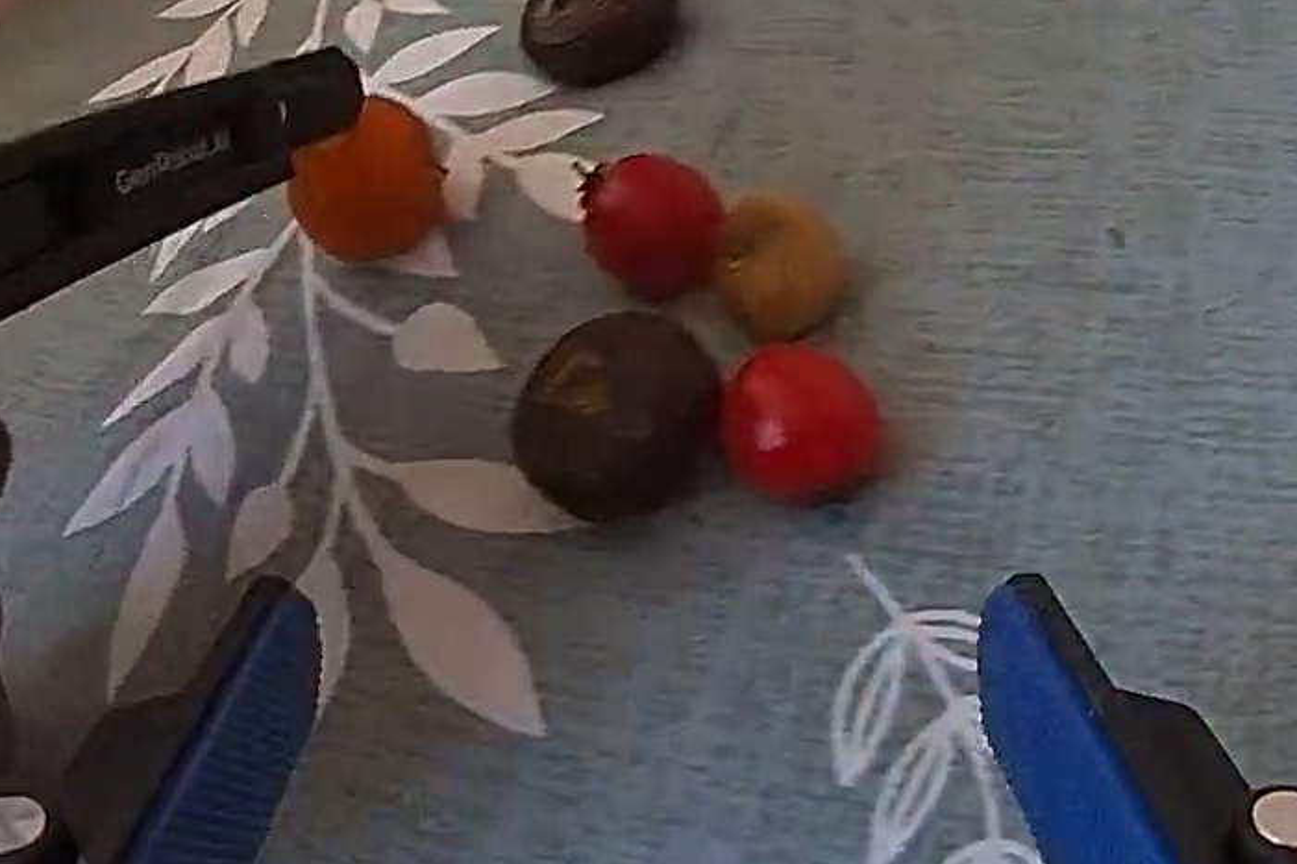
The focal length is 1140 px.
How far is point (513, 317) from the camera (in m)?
0.242
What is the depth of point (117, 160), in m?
0.135
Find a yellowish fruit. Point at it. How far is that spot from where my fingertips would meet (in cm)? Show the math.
Where the fingertips would meet: pixel (647, 620), depth ≈ 12.9 cm
Yellowish fruit: pixel (783, 263), depth ≈ 20.8 cm
Forward = object depth - fingertip depth = 20.8 - 12.9 = 7.9 cm
Right of the fingertips ≈ 2.6 cm
Down from the fingertips ≈ -4.4 cm
Total distance = √(forward² + right² + down²) = √(7.9² + 2.6² + (-4.4)²) = 9.4 cm
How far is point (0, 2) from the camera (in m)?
0.457
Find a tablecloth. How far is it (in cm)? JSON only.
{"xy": [1116, 130], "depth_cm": 23.5}
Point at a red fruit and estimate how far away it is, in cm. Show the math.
Location: (654, 222)
Edges: (631, 156), (678, 298)
Apparent size = √((678 - 631)² + (298 - 156)²) = 150 px
Actual size ≈ 3.0 cm
Depth = focal length × actual size / apparent size = 1140 × 3.0 / 150 = 22.8 cm
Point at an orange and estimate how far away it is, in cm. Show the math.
Location: (376, 180)
Edges: (307, 238), (437, 137)
Apparent size = √((437 - 307)² + (238 - 137)²) = 165 px
Actual size ≈ 3.7 cm
Depth = focal length × actual size / apparent size = 1140 × 3.7 / 165 = 25.6 cm
